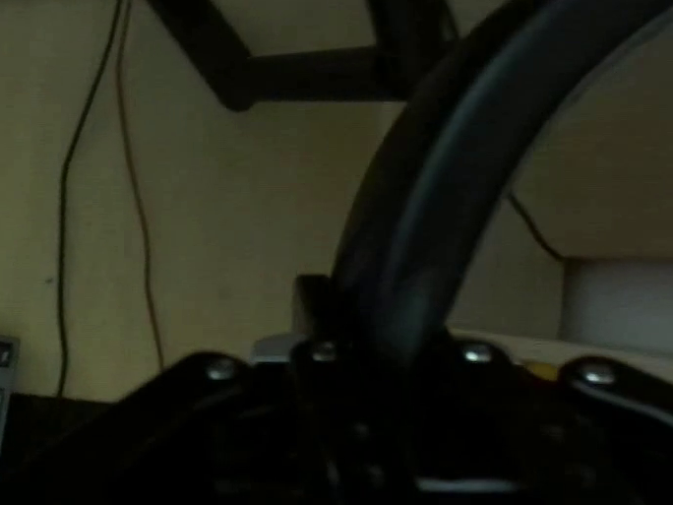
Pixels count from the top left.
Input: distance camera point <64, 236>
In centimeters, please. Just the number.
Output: 62.8
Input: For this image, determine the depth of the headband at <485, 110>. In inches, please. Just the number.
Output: 5.0
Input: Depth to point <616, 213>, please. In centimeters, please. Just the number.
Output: 80.9
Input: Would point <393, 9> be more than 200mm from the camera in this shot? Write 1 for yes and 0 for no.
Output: 1
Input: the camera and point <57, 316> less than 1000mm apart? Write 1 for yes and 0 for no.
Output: 1
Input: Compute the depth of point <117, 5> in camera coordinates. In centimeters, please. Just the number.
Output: 64.9
